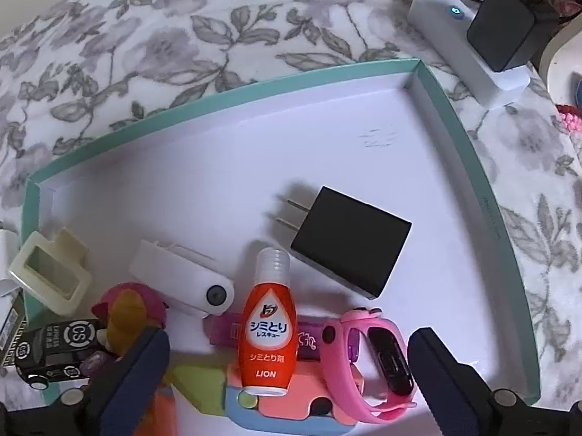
(1) Determine the 3D coordinates of the black adapter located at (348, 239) in the camera frame, defined as x right, y up, z backward, and express them in m.
Solution: (0.031, 0.000, -0.159)
(2) Hey, could you tell me where the orange bottle sits relative to the gripper camera? Give me x, y, z in m, with the axes defined as x right, y up, z backward.
Solution: (-0.008, -0.038, -0.148)
